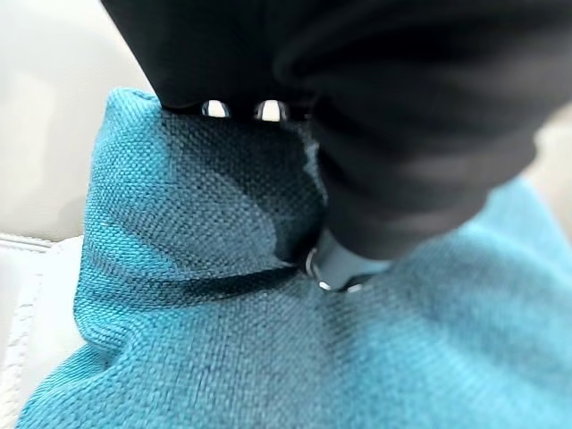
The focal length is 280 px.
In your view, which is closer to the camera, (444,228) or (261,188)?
(444,228)

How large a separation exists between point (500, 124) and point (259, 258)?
8.0 centimetres

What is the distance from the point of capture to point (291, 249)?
10.9cm

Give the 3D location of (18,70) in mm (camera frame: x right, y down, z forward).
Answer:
(-173, -101, 175)

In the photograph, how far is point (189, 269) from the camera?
101 mm

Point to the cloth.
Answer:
(313, 335)

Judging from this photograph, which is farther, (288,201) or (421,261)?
(421,261)

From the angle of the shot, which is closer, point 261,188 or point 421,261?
point 261,188

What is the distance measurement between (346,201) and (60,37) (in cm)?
21.1

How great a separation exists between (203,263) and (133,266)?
2.4 cm

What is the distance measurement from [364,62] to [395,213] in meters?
0.034

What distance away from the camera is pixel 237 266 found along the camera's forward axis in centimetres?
10.4

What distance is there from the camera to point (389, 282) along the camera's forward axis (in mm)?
121

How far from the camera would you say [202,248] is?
10.0cm

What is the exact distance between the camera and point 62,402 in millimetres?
82

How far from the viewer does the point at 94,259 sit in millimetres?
103

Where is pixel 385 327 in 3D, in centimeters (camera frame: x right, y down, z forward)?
(3.7, 3.8, 11.0)

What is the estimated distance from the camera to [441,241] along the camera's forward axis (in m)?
0.123
